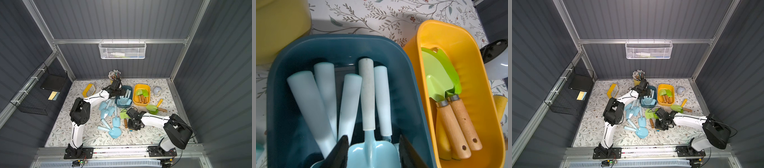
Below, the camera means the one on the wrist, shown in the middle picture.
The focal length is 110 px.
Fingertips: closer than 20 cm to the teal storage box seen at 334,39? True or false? True.
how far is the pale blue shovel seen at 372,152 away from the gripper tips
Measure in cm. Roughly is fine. Roughly 6 cm.
